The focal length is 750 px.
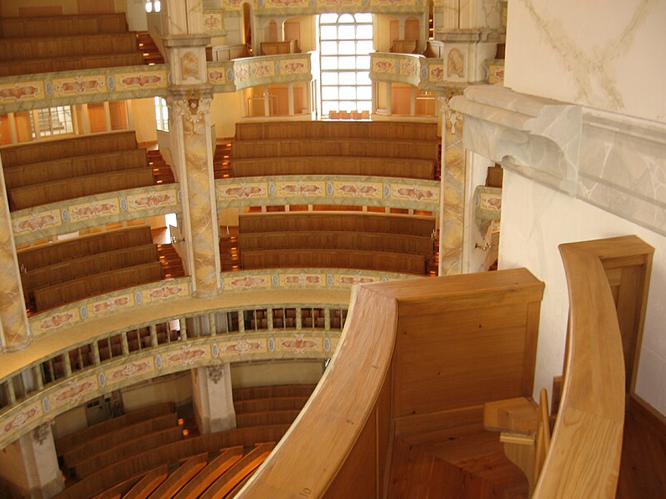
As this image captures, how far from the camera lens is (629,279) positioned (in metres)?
3.66

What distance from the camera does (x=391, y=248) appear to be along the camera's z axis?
22.0m

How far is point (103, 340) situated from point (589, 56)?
18.8 meters

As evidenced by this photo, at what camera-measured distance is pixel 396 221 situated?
894 inches

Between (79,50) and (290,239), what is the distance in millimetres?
7838

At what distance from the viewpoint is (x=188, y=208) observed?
67.4 feet

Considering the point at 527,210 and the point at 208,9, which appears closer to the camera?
the point at 527,210

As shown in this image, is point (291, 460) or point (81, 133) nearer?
point (291, 460)

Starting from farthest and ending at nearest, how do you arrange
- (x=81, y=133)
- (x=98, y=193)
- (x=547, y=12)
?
1. (x=81, y=133)
2. (x=98, y=193)
3. (x=547, y=12)

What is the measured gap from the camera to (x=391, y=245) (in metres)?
21.9

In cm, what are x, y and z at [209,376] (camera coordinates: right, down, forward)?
(-357, 366, 2173)

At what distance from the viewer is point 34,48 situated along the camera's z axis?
64.2 ft

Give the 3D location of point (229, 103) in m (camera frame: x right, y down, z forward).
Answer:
(-3.51, -4.98, 25.70)

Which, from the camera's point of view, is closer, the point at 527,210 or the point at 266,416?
the point at 527,210

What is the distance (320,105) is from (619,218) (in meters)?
23.3

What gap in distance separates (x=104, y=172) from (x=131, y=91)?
91.7 inches

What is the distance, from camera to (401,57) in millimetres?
21892

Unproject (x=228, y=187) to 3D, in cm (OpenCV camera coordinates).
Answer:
(-291, -171, 2095)

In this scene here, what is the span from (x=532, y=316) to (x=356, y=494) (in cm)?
190

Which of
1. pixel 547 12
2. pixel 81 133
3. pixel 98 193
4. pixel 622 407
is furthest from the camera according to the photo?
pixel 81 133

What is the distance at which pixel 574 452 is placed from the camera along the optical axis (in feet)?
8.11

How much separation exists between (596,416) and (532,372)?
216 centimetres

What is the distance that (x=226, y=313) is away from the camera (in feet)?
69.7
